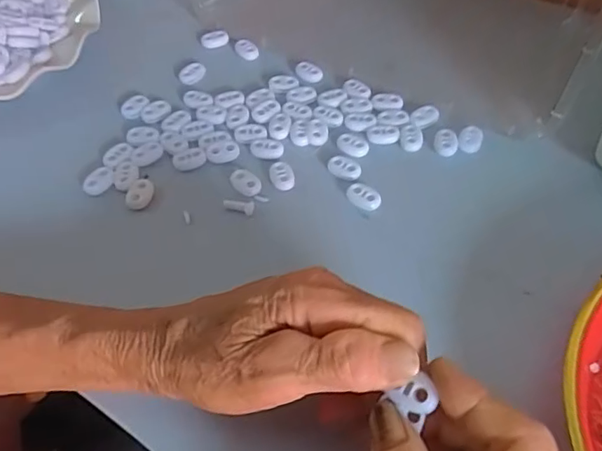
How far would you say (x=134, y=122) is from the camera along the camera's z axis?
1.270 feet

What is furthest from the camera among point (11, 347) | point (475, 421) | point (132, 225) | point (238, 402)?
point (132, 225)

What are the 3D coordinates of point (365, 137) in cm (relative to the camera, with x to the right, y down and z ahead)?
(4.4, -6.0, 37.7)

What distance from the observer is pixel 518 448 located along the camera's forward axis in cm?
18.3

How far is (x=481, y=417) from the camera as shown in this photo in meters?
0.192

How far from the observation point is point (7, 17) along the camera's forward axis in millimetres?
420

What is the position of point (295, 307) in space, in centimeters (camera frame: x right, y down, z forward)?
(-0.2, 3.2, 21.5)

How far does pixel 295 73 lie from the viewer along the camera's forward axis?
1.360 feet

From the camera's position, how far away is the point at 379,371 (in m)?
0.204

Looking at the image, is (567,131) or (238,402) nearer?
(238,402)

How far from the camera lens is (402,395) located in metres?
0.210

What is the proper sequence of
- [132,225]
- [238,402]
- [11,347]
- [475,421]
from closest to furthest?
[475,421] < [238,402] < [11,347] < [132,225]

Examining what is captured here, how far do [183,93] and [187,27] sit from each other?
105 mm

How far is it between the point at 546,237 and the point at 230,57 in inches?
10.44

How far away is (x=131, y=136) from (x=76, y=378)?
0.180 m

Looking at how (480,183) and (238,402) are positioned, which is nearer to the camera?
(238,402)

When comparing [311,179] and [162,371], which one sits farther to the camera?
[311,179]

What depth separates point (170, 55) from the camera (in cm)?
44.0

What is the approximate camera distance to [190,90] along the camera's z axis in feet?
1.331

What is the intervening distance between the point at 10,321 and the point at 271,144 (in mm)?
191

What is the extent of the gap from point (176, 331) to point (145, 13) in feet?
1.149

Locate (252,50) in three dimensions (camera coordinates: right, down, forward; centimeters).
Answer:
(-3.8, -13.5, 42.9)

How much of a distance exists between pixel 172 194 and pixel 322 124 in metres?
0.114
